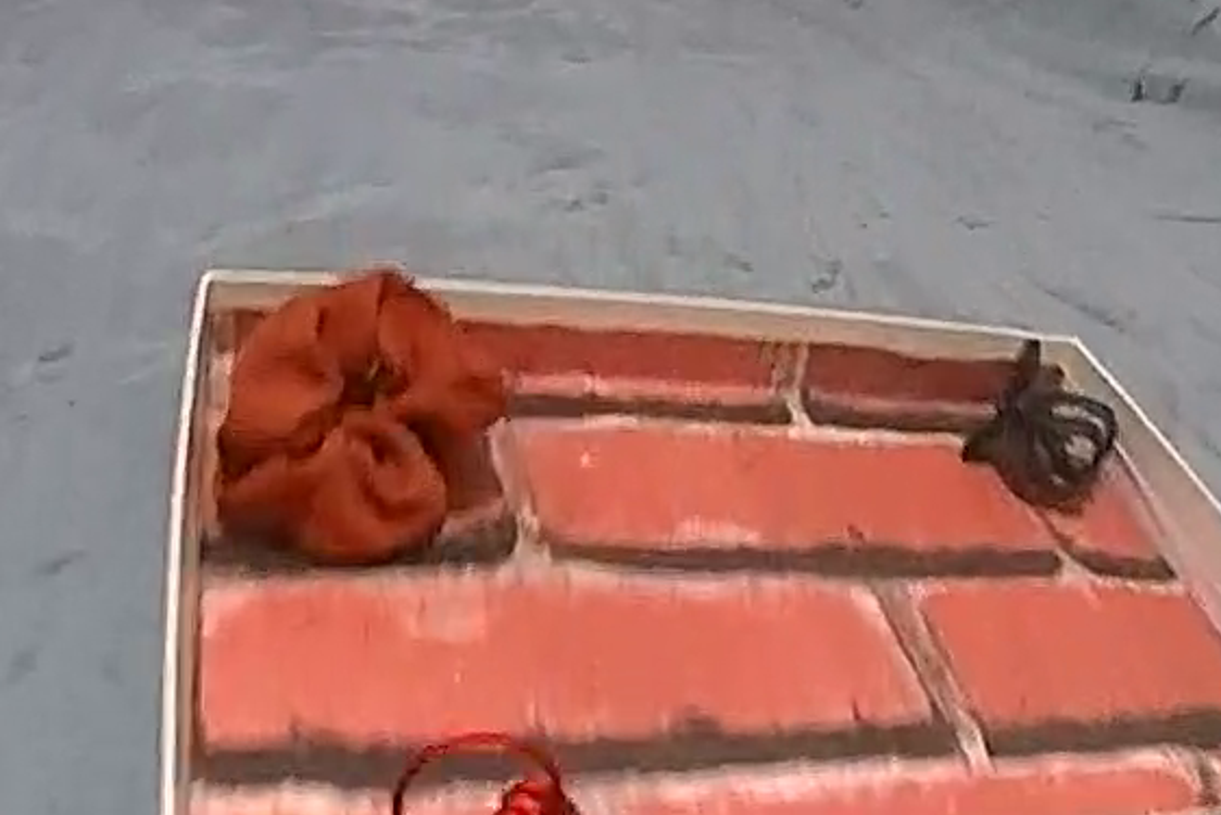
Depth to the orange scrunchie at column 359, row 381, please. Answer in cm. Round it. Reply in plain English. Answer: The distance between the camera and the orange scrunchie at column 359, row 381 comes out to 37 centimeters.
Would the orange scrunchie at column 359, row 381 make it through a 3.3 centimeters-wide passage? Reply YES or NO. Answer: NO
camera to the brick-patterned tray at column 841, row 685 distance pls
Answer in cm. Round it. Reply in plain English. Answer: The brick-patterned tray at column 841, row 685 appears at a camera distance of 36 centimeters.
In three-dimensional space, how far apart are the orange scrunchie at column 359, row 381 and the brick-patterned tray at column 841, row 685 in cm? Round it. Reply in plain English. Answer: The 3D distance between the orange scrunchie at column 359, row 381 and the brick-patterned tray at column 841, row 685 comes to 16 centimeters.
